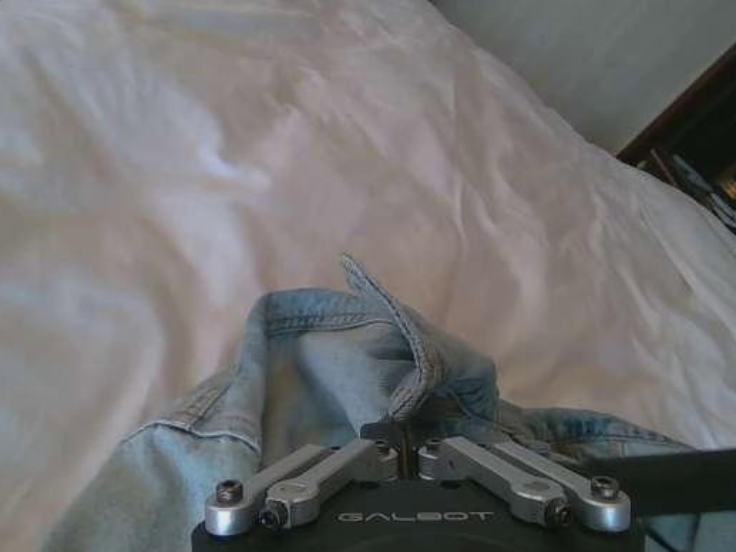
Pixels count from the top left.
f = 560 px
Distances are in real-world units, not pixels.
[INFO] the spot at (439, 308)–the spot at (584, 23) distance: 326.3 centimeters
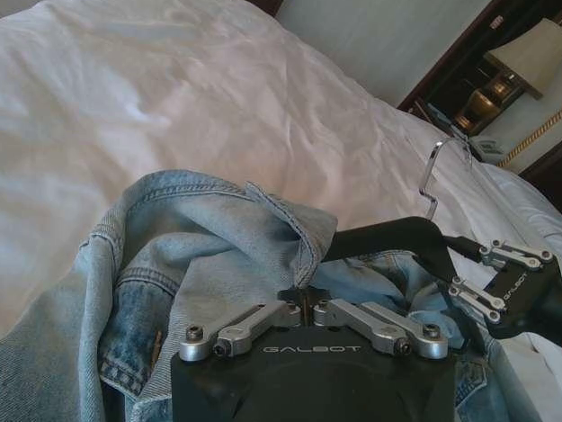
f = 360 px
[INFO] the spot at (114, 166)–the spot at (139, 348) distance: 25.0 centimeters
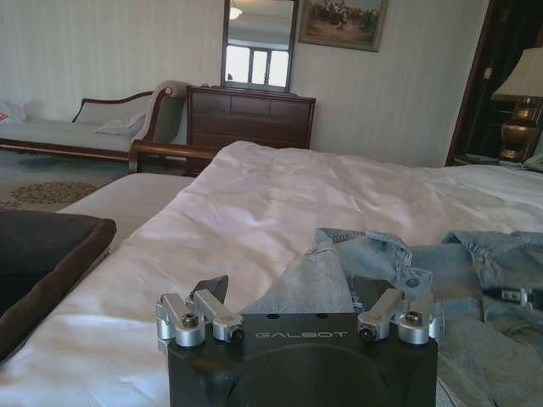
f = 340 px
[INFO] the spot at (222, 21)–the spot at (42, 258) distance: 338.0 centimeters
